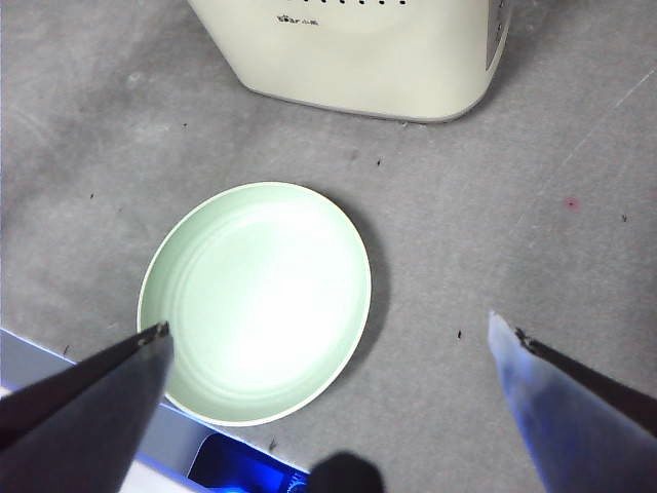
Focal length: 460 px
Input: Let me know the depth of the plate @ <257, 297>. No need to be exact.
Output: 39 centimeters or so.
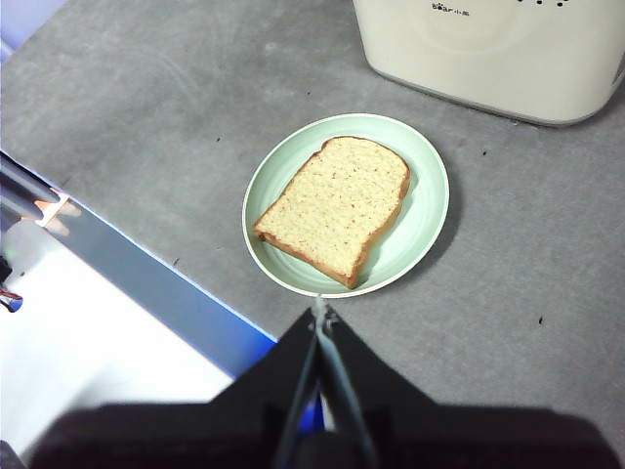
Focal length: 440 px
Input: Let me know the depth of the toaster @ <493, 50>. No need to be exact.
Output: 36 centimeters or so.
